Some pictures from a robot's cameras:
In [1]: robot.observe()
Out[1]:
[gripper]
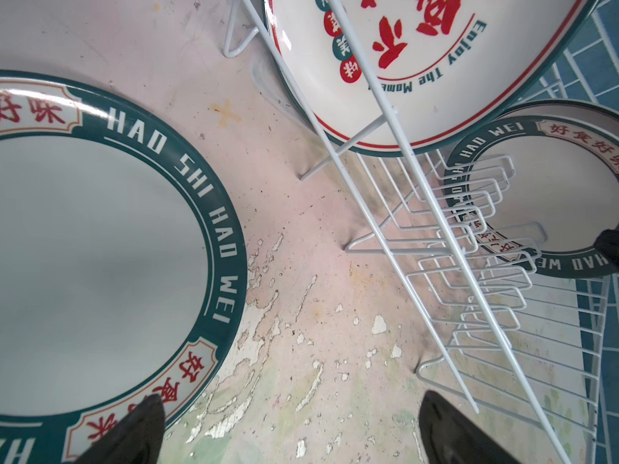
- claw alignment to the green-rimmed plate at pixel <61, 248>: 12.9 centimetres to the left, 2.4 centimetres up
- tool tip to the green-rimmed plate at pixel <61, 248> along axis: 7.5 centimetres
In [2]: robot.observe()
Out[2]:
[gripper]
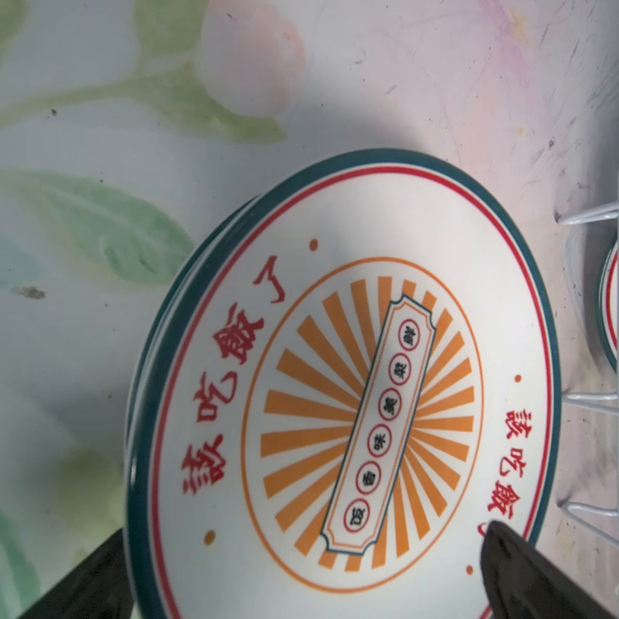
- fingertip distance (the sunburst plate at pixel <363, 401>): 4.7 centimetres
